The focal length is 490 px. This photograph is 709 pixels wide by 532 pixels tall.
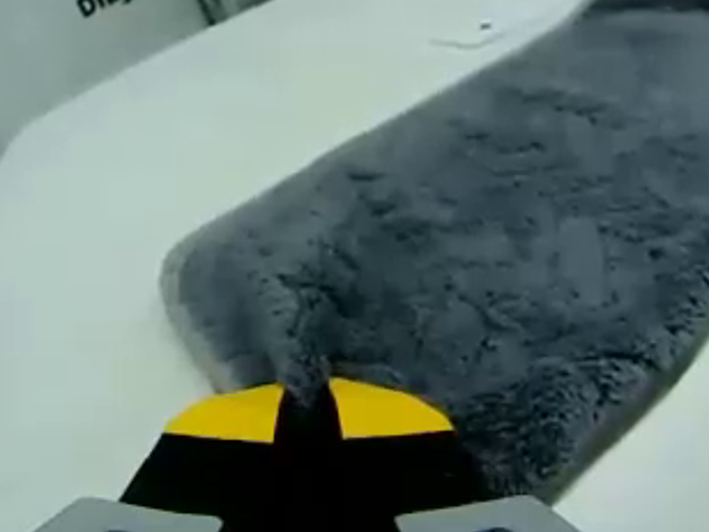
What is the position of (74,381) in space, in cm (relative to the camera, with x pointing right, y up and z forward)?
(-10.8, -5.1, 16.9)

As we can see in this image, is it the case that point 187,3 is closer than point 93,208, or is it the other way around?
point 93,208

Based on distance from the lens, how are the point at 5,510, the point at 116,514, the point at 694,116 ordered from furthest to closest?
the point at 694,116 → the point at 5,510 → the point at 116,514

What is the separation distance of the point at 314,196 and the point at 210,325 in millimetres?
61

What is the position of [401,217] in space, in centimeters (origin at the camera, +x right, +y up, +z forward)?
(1.6, 1.6, 16.1)

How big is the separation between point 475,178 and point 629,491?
4.57 inches

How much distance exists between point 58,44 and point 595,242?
97.41 inches

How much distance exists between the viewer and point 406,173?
17.6 centimetres

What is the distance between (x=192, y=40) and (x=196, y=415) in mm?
784

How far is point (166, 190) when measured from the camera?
0.28 metres

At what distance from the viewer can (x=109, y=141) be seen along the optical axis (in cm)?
40.9

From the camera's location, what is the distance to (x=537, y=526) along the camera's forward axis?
7.0 cm

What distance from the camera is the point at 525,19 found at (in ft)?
1.05

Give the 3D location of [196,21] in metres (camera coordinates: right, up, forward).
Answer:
(-0.788, 1.213, 2.145)

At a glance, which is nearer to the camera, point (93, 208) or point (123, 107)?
point (93, 208)

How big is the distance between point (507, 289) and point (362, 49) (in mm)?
310

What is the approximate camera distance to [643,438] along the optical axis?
3.77 inches

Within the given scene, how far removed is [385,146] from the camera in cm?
19.0

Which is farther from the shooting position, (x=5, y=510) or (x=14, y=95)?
(x=14, y=95)

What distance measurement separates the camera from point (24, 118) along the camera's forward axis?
6.162 ft

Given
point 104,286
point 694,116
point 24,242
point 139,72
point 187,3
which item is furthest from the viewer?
point 187,3

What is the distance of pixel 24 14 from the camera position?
5.497 feet

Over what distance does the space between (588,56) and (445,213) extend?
0.13 metres
